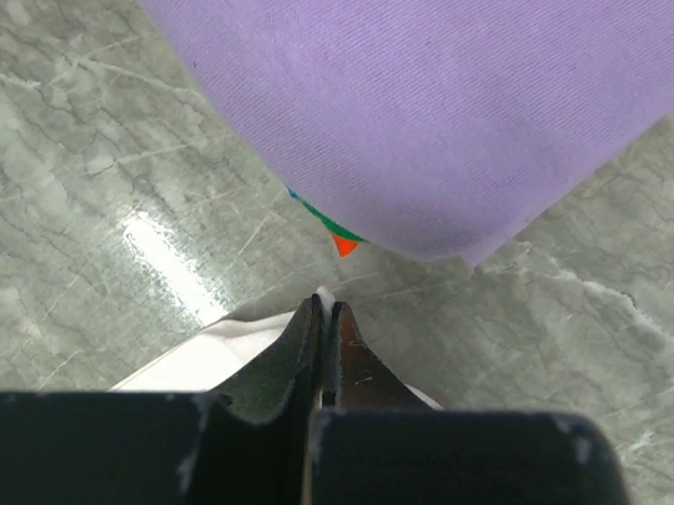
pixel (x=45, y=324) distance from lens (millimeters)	194
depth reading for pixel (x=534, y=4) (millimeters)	92
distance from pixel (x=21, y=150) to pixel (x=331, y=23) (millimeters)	154
